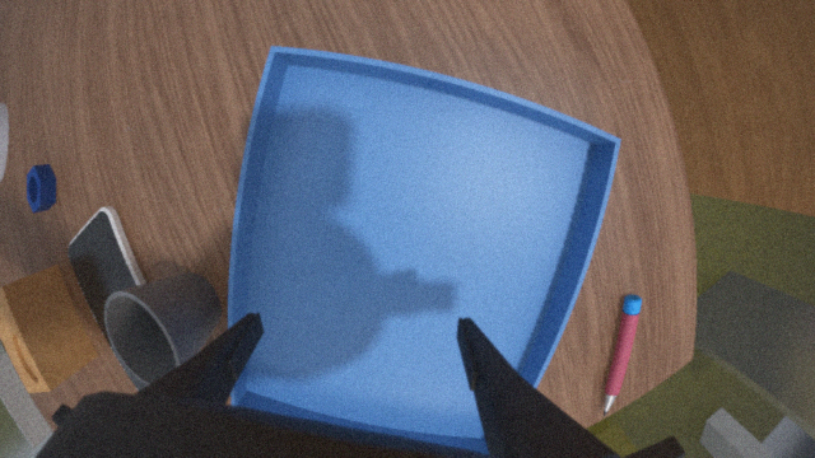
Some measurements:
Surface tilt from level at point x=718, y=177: 90 deg
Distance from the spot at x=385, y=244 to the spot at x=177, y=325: 98 millimetres
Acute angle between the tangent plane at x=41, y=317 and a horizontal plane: 90 deg
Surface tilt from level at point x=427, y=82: 87 deg
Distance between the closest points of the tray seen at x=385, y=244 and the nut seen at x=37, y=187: 193 millimetres
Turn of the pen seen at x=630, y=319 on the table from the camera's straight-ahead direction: 2 deg
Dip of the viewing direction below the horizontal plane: 79 deg
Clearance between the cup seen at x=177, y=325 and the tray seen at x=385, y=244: 12 millimetres
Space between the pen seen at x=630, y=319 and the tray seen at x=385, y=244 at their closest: 46 millimetres
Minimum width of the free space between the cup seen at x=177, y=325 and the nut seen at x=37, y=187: 141 millimetres
